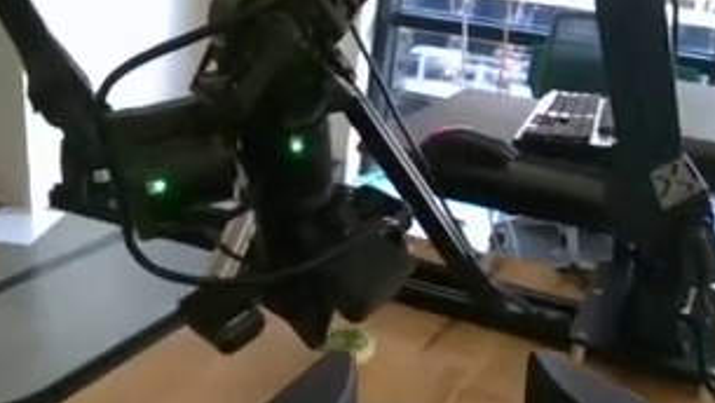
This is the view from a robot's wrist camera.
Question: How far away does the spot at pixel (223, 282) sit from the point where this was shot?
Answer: Maybe 49cm.

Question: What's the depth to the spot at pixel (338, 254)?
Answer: About 48cm.

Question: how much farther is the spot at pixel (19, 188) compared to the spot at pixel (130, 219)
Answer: That's about 267cm.

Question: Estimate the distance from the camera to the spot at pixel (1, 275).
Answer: Its depth is about 251cm.

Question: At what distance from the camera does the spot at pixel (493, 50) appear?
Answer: About 338cm from the camera.

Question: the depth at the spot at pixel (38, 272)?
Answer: About 256cm from the camera.

